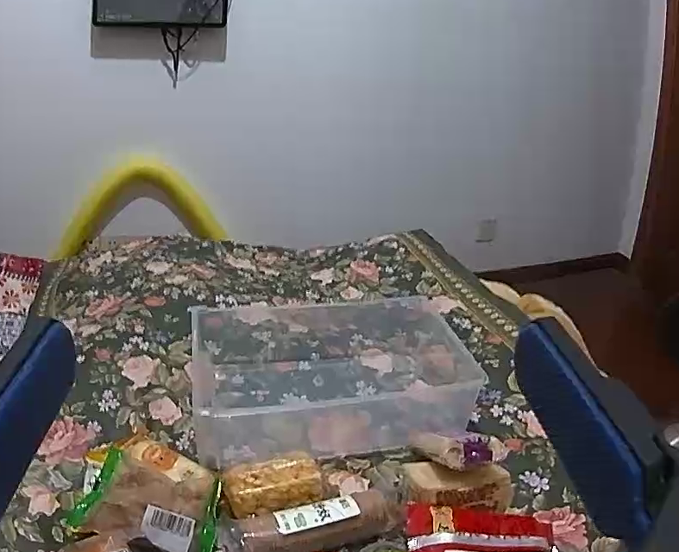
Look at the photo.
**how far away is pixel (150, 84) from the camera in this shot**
142 cm

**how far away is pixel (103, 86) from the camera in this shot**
138 cm

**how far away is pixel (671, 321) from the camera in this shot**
12 cm

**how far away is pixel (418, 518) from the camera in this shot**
34 cm

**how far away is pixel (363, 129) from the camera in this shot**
169 cm

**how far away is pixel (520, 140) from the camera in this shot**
191 cm

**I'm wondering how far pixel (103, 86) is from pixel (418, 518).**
147 cm

